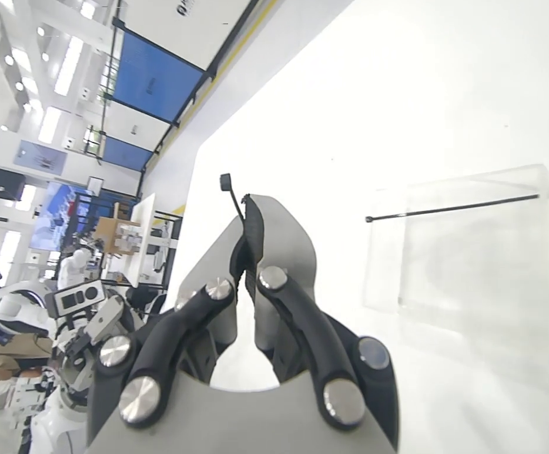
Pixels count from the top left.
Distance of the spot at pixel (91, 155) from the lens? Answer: 445.6 cm
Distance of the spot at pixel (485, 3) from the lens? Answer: 21.1 cm
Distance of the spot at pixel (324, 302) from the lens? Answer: 29.5 cm
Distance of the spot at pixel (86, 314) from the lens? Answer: 36.0 cm
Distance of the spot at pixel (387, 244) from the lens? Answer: 24.7 cm
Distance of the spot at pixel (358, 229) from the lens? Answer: 27.6 cm
